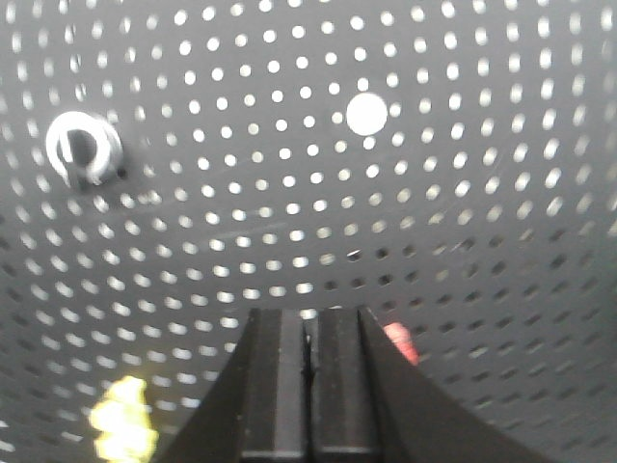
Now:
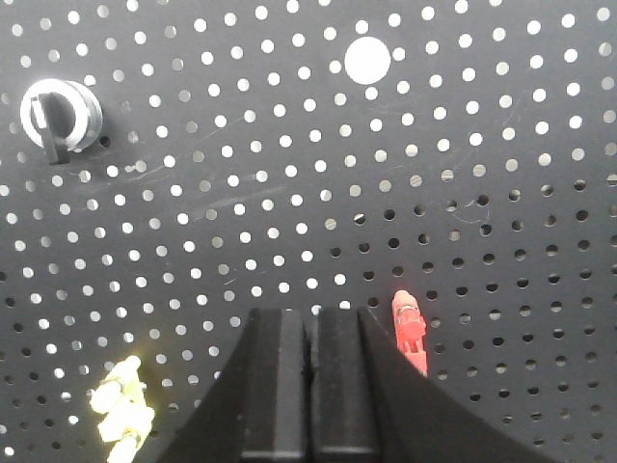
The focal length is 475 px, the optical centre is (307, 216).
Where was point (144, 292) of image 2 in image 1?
[148, 316]
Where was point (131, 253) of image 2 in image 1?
[139, 278]
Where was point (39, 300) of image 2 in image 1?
[48, 320]
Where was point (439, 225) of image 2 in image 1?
[427, 264]
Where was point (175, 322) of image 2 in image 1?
[177, 346]
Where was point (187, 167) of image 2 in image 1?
[197, 200]
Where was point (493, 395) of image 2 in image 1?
hidden
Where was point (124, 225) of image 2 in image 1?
[134, 251]
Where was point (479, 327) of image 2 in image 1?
[463, 362]
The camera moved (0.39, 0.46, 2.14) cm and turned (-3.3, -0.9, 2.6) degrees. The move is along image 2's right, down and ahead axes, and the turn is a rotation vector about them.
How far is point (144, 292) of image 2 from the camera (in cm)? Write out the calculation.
Same point in image 1: (148, 316)
Lens distortion: small
With the camera's turn undone = (148, 316) rotated by (3.3, 0.9, -2.6) degrees = (162, 294)
Parallax in x = 162 - 144 = 18 px
Pixels from centre = 162 - 307 = -145 px
Depth = (focal length × move right - pixels from centre × move ahead) / parallax = (475 × 0.39 - (-145) × 2.14) / 18 = (185.25 - (-310.3)) / 18 = 495.55 / 18 = 27.5 cm
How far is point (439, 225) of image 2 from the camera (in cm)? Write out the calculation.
Same point in image 1: (427, 264)
Lens distortion: small
With the camera's turn undone = (427, 264) rotated by (3.3, 0.9, -2.6) degrees = (436, 231)
Parallax in y = 231 - 225 = 6 px, too small to triangulate
Estimated depth ≈ 25.4 cm
